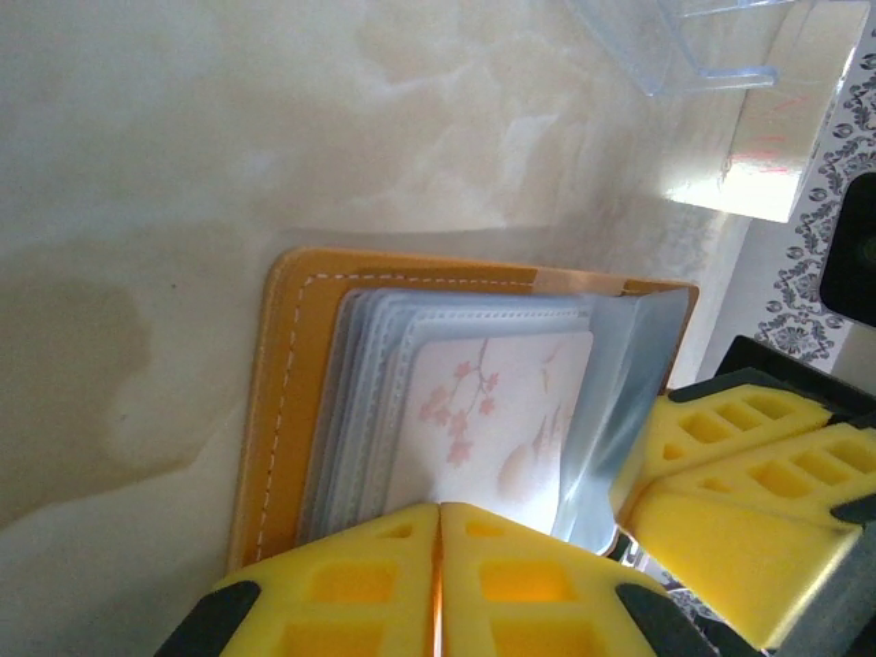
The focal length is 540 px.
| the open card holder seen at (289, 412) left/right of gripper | left |
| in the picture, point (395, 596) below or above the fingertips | below |
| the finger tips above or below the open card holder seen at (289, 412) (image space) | below |
